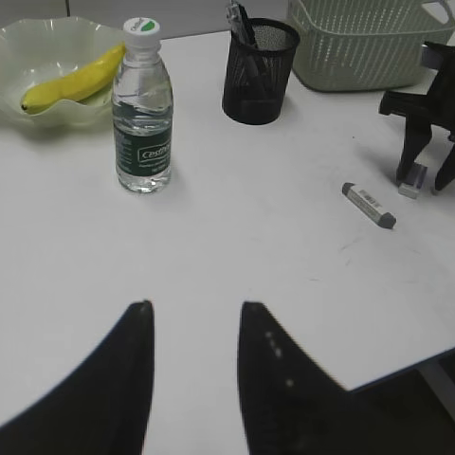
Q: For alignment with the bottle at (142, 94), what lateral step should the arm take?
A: left by 4.3 centimetres
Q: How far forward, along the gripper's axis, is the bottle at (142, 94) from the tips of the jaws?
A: roughly 32.4 centimetres
